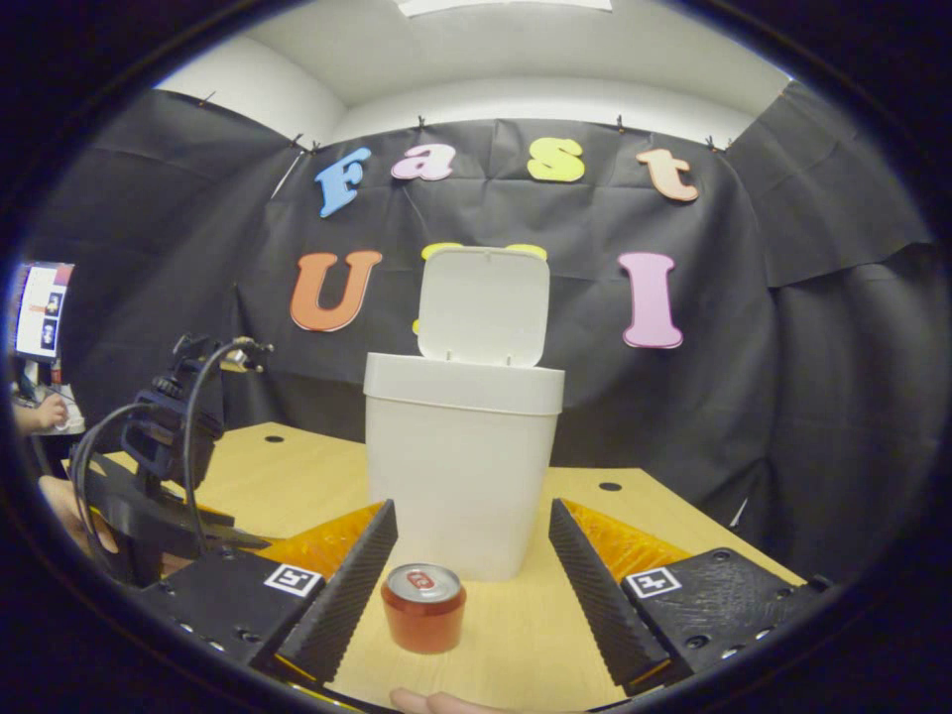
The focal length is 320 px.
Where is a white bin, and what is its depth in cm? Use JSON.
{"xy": [464, 403], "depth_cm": 28.3}
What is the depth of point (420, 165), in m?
0.880
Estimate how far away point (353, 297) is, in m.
0.864
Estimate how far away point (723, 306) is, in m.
0.691
